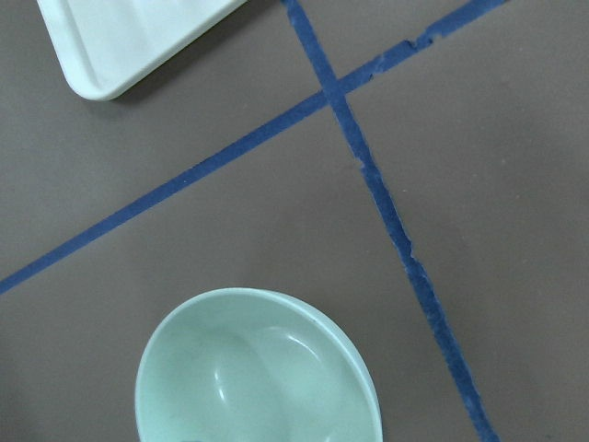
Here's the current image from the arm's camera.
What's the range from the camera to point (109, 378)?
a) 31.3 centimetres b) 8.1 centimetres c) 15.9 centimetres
a
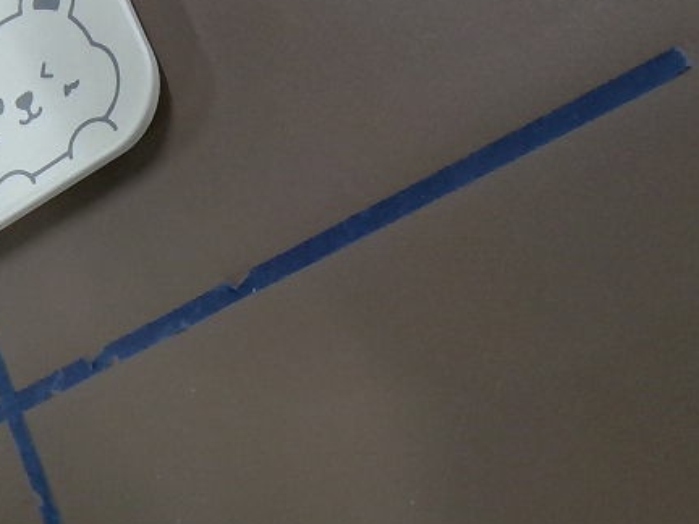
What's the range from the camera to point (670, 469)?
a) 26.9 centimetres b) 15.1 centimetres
a
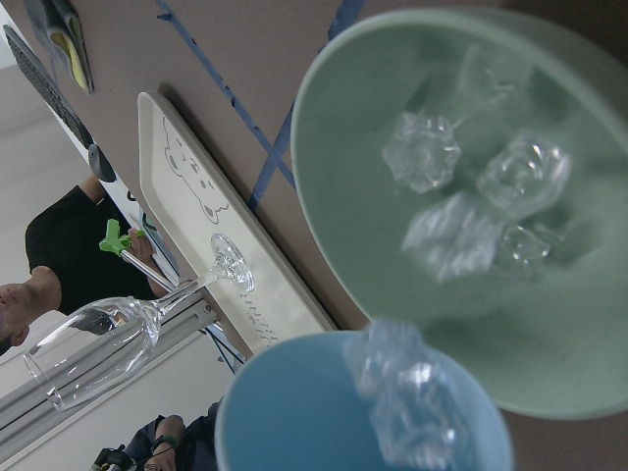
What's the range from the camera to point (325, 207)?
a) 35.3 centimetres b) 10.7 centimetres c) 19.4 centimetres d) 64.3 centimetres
c
